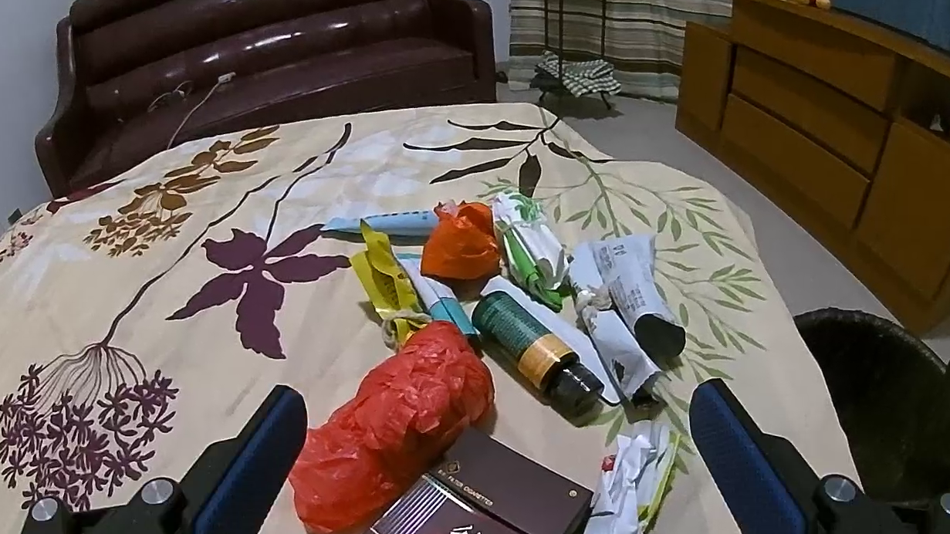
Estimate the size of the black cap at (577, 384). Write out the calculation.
Physical size ≈ 2.1 cm
Edges: (556, 406), (590, 372)
Size in the image = sqrt((590 - 556)^2 + (406 - 372)^2) = 48 px
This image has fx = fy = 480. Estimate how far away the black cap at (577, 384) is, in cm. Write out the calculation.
Depth = focal length * physical size / size in the image = 480 * 2.1 / 48 = 21.0 cm
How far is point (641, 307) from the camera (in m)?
0.20
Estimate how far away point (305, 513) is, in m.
0.15
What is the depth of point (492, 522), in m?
0.14
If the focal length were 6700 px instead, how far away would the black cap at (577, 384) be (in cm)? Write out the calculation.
Depth = focal length * physical size / size in the image = 6700 * 2.1 / 48 = 293.1 cm
